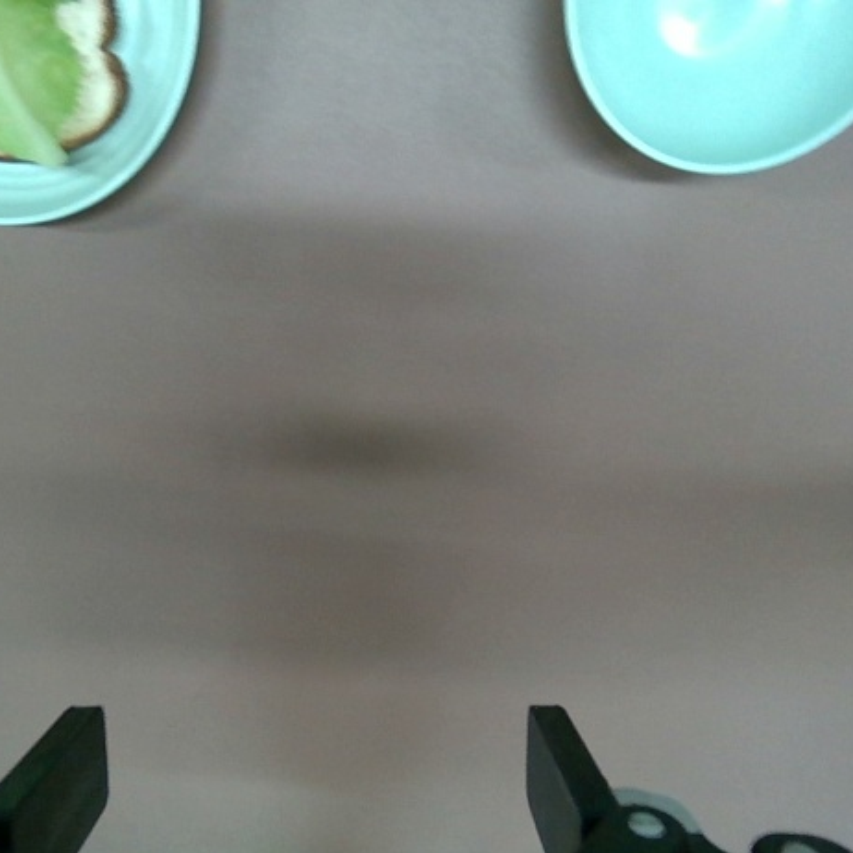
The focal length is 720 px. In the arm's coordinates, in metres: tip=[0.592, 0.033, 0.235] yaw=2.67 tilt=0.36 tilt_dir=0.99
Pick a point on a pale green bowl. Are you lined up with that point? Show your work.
Pale green bowl: at (744, 74)
Where the gripper would land: (359, 373)
Gap right in the picture ~ 0.171 m
Gap up in the picture ~ 0.138 m
Picture right, in the arm's axes = (cos(yaw), sin(yaw)) = (cos(2.67), sin(2.67)) = (-0.891, 0.454)
Picture up, in the arm's axes = (-sin(yaw), cos(yaw)) = (-0.454, -0.891)
Move = gap right * picture right + gap up * picture up = 0.171 * (-0.891, 0.454) + 0.138 * (-0.454, -0.891) = (-0.215, -0.045) m
New position = tip + move = (0.592, 0.033) + (-0.215, -0.045) = (0.377, -0.012) m
Distance to move = sqrt((-0.215)**2 + (-0.045)**2) = 0.220 m
Lined up (within 0.02 m)? 0.220 >= 0.02, so no
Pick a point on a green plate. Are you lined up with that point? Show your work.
Green plate: at (156, 130)
Where the gripper would land: (359, 373)
Gap right in the picture ~ -0.086 m
Gap up in the picture ~ 0.122 m
Picture right, in the arm's axes = (cos(yaw), sin(yaw)) = (cos(2.67), sin(2.67)) = (-0.891, 0.454)
Picture up, in the arm's axes = (-sin(yaw), cos(yaw)) = (-0.454, -0.891)
Move = gap right * picture right + gap up * picture up = -0.086 * (-0.891, 0.454) + 0.122 * (-0.454, -0.891) = (0.021, -0.148) m
New position = tip + move = (0.592, 0.033) + (0.021, -0.148) = (0.613, -0.115) m
Distance to move = sqrt(0.021**2 + (-0.148)**2) = 0.149 m
Lined up (within 0.02 m)? 0.149 >= 0.02, so no
